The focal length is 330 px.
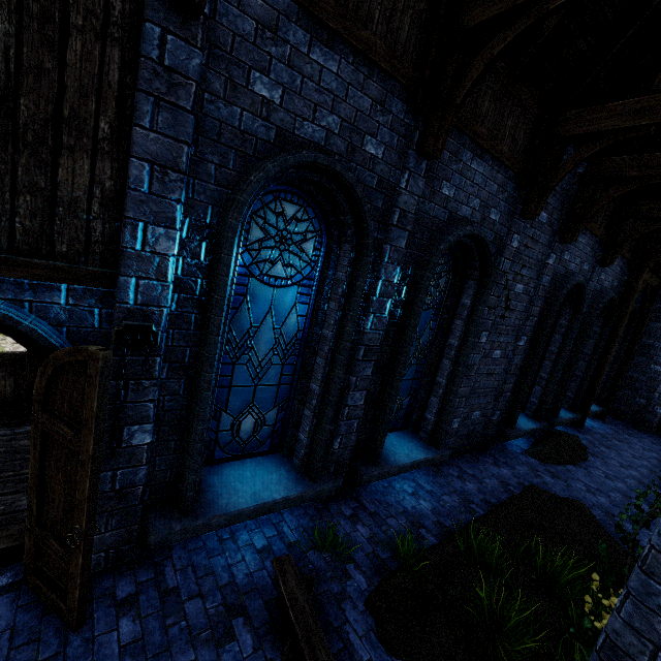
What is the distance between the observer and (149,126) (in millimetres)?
2672

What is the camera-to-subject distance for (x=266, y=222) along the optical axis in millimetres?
3938

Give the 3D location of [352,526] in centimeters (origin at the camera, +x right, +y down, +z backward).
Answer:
(33, 292, -494)

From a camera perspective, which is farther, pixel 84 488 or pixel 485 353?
pixel 485 353

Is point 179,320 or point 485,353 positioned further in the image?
point 485,353

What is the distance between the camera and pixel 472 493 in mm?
6473

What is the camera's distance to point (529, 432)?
8.98m

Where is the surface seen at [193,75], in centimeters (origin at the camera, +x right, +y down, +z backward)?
(-114, -211, -274)

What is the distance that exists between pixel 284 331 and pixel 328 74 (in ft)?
9.65

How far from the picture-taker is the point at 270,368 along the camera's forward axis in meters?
4.55

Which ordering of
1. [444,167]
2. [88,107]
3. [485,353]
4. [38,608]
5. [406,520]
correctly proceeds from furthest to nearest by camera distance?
[485,353]
[406,520]
[444,167]
[38,608]
[88,107]

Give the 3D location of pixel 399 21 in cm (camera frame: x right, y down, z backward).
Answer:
(77, -345, -369)

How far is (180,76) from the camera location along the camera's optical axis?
2.69m

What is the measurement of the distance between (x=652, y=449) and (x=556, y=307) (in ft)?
27.0

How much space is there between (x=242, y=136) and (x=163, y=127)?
701 millimetres

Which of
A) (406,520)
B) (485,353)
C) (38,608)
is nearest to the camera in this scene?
(38,608)

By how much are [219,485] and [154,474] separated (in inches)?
34.3

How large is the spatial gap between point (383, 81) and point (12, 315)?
14.2 ft

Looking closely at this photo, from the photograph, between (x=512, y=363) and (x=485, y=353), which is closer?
(x=485, y=353)

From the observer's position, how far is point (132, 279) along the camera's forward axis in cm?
291

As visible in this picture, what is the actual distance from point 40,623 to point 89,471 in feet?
5.56

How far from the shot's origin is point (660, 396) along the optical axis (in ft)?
44.0

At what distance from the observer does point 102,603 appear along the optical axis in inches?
127
